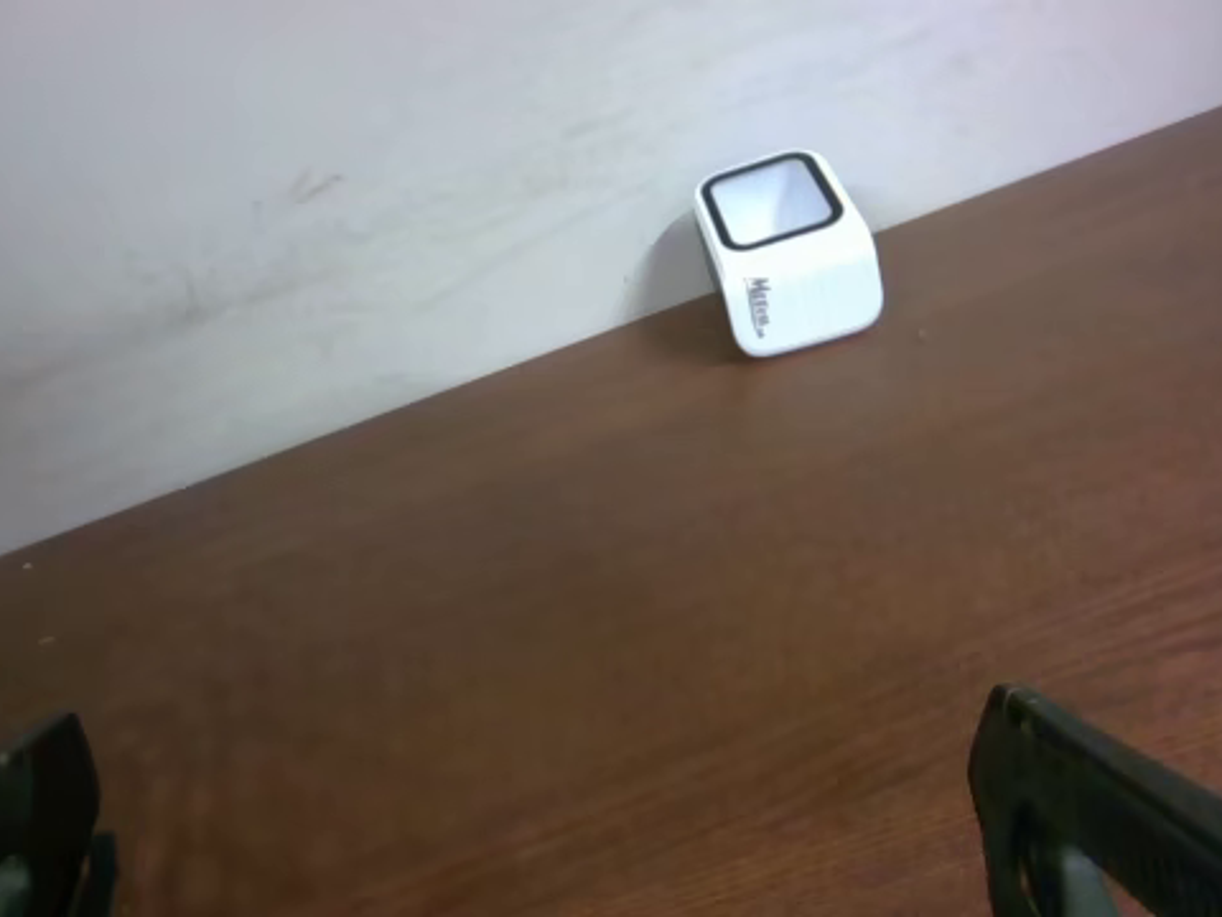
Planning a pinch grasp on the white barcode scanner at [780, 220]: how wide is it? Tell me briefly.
About 8.8cm.
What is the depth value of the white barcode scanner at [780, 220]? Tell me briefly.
51.1cm, roughly.
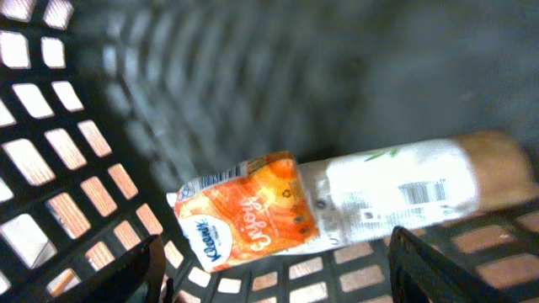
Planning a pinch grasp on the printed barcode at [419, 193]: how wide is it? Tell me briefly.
About 1.3cm.
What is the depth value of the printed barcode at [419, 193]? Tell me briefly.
16.6cm, roughly.
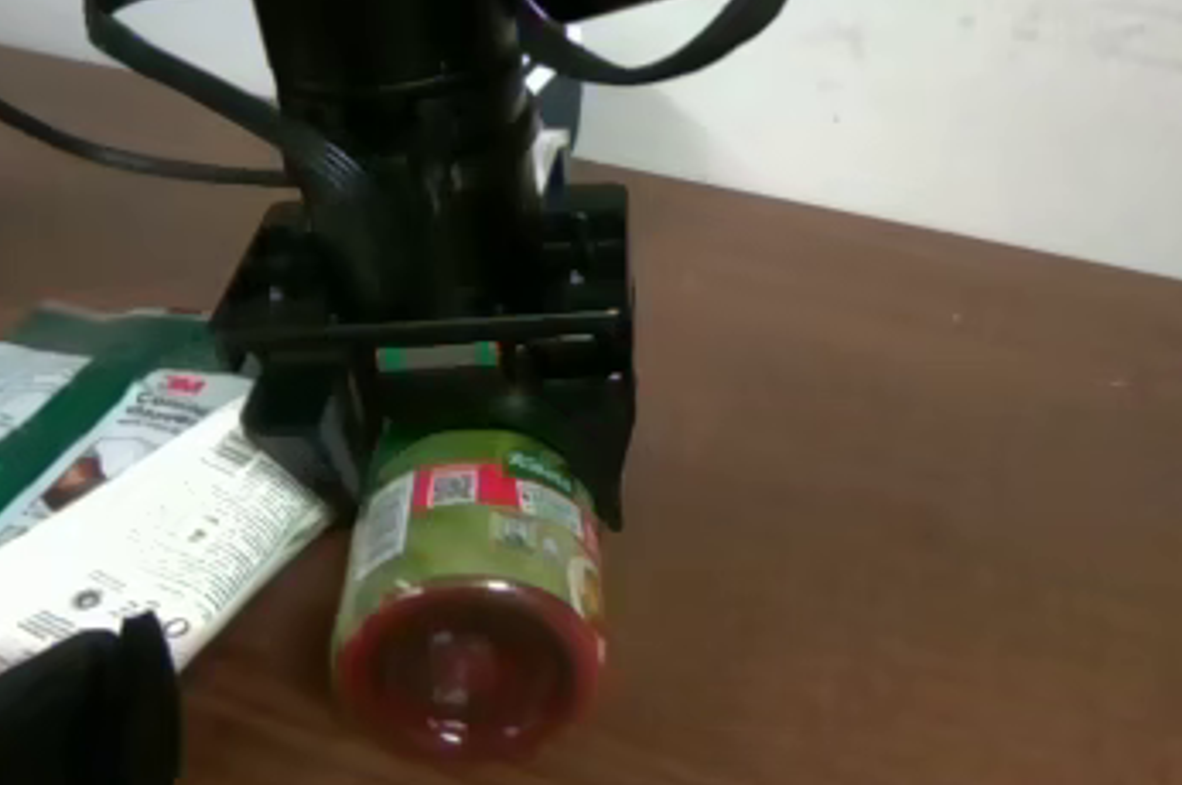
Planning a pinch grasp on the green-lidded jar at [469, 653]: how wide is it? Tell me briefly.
About 5.5cm.
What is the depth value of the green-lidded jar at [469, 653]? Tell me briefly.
24.0cm, roughly.
